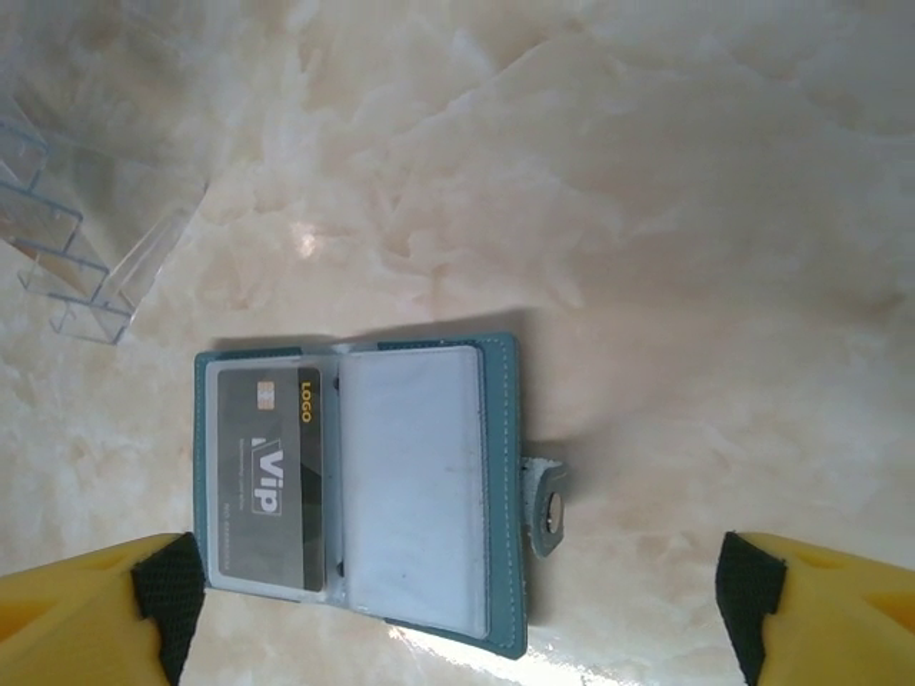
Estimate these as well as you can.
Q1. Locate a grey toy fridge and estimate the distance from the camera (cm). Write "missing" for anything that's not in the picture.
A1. missing

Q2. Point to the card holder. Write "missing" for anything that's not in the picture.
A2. (501, 492)

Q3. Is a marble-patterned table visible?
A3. yes

